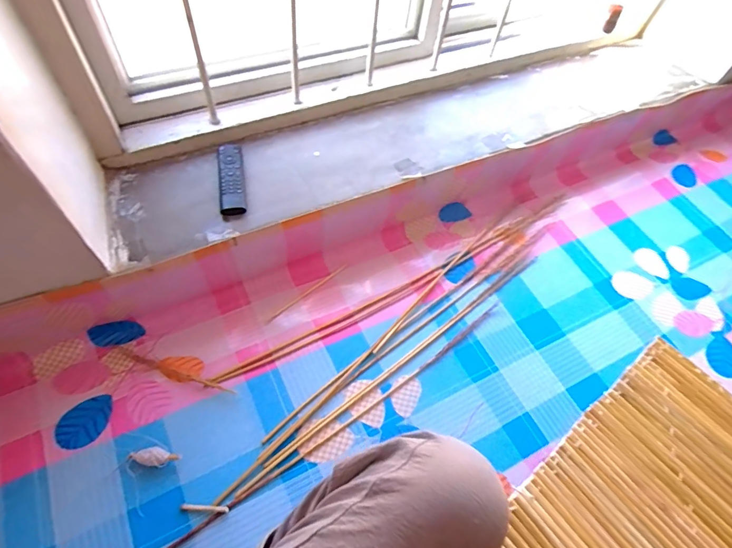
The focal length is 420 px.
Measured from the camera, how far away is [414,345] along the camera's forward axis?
0.782m

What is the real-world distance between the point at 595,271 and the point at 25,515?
1.072 m

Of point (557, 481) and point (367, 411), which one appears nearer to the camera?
point (557, 481)

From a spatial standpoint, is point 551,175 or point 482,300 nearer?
point 482,300

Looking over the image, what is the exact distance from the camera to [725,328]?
84.0 cm

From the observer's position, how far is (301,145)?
2.706 feet

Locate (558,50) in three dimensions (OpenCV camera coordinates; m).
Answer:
(0.474, -0.552, 1.034)

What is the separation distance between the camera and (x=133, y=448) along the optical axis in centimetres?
64.7

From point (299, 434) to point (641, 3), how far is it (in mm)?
1281

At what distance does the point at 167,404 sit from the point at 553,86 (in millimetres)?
1041

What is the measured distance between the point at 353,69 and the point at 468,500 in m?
0.799

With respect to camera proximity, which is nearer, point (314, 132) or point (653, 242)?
point (314, 132)

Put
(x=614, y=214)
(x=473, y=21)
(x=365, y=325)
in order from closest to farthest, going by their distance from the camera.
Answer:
(x=365, y=325) < (x=473, y=21) < (x=614, y=214)

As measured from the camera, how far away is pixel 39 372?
719mm

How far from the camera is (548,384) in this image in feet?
2.498

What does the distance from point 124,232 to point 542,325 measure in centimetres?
77.0

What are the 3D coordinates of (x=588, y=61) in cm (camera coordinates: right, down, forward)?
(55.1, -52.8, 104.1)

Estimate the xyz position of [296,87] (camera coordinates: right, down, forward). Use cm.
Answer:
(-13.6, -36.2, 81.4)

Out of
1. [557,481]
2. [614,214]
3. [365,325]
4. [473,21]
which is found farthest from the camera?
[614,214]

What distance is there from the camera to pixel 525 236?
0.928 metres

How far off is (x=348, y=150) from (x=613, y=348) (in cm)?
63.9

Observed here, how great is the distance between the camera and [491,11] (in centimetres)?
87.9

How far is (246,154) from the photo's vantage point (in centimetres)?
78.3
